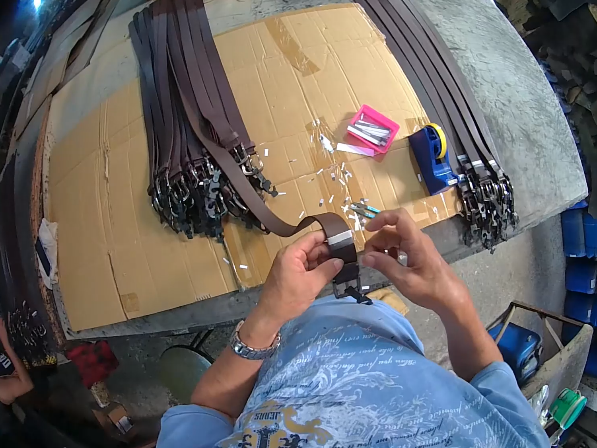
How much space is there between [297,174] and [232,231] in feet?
0.637

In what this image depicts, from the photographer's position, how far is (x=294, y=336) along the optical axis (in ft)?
1.175

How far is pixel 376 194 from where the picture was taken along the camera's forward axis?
53.5 centimetres

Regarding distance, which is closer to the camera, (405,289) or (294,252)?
(405,289)

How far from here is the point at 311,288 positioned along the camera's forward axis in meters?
0.276

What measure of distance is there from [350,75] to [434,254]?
20.74 inches

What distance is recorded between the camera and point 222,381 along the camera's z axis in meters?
0.273

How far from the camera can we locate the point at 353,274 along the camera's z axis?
1.128 feet

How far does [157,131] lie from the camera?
0.551 meters

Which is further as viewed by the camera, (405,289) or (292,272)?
(292,272)

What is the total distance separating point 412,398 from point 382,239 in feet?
0.620

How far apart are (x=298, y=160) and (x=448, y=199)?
1.250 feet

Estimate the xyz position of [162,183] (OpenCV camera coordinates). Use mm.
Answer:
(-311, -93, 493)

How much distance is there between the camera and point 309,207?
54.0 cm

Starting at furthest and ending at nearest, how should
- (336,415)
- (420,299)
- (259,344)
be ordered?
(259,344)
(420,299)
(336,415)

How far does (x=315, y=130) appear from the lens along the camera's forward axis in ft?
1.804

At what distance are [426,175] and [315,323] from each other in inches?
16.41

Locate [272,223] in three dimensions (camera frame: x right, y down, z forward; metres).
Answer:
(-0.056, 0.000, 0.519)

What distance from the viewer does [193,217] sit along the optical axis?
1.779 feet

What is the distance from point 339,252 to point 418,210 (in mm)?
316

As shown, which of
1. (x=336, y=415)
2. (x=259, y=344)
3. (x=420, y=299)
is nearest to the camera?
(x=336, y=415)

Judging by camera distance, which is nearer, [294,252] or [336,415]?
[336,415]

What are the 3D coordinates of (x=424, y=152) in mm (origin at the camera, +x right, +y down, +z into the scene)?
(290, -169, 501)
